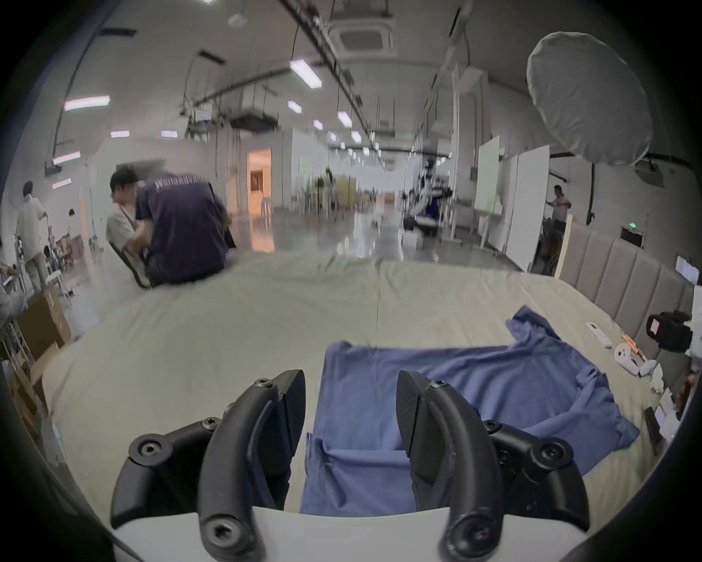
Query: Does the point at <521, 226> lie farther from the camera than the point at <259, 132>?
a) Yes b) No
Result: b)
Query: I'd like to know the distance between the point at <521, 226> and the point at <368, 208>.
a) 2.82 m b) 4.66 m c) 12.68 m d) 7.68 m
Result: b)
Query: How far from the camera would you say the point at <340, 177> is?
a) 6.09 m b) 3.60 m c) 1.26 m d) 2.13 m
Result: a)
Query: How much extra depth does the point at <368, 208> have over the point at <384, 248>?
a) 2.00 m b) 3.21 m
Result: b)
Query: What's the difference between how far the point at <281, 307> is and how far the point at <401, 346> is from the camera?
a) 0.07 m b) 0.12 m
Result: b)
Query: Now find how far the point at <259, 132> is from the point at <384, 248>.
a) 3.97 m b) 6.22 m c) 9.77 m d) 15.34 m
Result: b)
